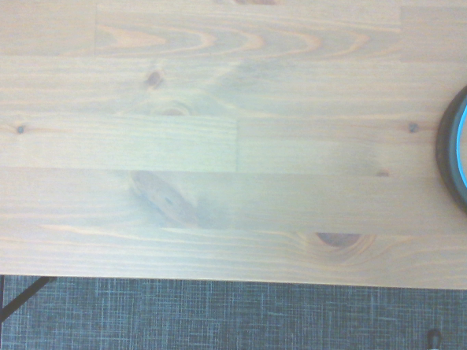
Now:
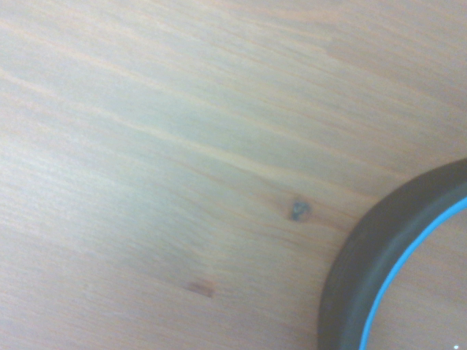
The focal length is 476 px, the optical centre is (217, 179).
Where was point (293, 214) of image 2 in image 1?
[411, 130]
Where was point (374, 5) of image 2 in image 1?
[412, 36]
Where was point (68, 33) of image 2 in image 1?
[297, 91]
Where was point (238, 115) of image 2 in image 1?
[372, 98]
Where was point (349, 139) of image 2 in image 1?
[423, 92]
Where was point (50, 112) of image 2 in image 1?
[299, 123]
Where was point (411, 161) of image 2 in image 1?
[453, 91]
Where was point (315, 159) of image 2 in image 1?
[411, 104]
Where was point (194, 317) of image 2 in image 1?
[384, 186]
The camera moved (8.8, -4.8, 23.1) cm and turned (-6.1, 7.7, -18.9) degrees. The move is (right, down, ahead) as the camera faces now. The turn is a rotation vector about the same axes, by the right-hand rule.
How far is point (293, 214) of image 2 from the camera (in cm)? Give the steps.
Same point in image 1: (411, 130)
Lens distortion: small
With the camera's turn undone = (411, 130) rotated by (6.1, -7.7, 18.9) degrees = (356, 136)
Parallax in y = 136 - 214 = -78 px
Pixels from centre = 136 - 179 = -43 px
Depth = (focal length * move down - pixels from centre * move ahead) / parallax = (476 * (-4.8) - (-43) * 23.1) / (-78) = (-2284.8 - (-993.3)) / (-78) = -1291.5 / (-78) = 16.6 cm
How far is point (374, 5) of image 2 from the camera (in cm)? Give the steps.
Same point in image 1: (412, 36)
Lens distortion: small
With the camera's turn undone = (412, 36) rotated by (6.1, -7.7, 18.9) degrees = (389, 49)
Parallax in y = 49 - 5 = 44 px
Pixels from centre = 49 - 179 = -130 px
Depth = (focal length * move down - pixels from centre * move ahead) / parallax = (476 * (-4.8) - (-130) * 23.1) / 44 = (-2284.8 - (-3003)) / 44 = 718.2 / 44 = 16.3 cm
